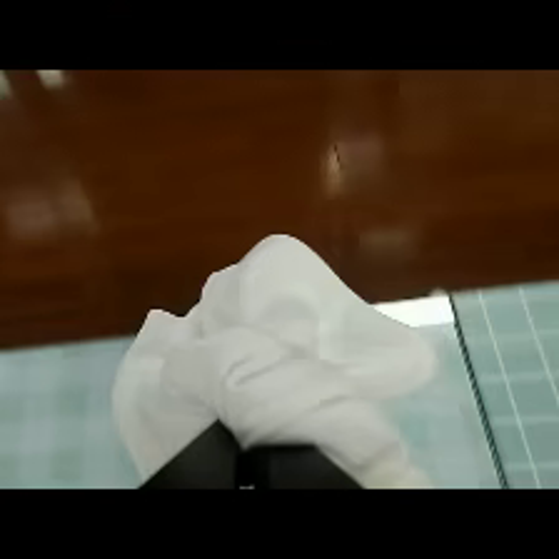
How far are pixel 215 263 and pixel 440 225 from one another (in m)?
0.301

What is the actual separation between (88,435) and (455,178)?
591mm

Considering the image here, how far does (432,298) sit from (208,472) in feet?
2.060

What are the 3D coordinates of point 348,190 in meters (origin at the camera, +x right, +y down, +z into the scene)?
(0.148, -0.168, 0.800)

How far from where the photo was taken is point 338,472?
0.138m

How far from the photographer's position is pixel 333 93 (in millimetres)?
907

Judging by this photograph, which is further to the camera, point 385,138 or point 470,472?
point 385,138

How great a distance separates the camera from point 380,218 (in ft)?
2.531

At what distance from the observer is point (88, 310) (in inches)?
29.91

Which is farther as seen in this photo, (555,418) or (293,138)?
(293,138)

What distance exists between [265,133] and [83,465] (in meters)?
0.546

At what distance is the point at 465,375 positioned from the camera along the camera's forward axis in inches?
26.01

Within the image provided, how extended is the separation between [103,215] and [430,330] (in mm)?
481

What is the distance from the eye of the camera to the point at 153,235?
2.639 ft

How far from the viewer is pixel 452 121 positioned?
849 millimetres

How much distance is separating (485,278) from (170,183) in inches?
17.92

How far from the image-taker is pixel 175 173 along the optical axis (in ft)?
2.809

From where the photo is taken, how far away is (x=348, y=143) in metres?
0.847

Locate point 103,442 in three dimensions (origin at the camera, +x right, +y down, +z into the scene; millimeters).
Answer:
(-163, 155, 670)

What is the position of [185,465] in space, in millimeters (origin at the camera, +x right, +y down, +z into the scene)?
(-14, 39, 142)
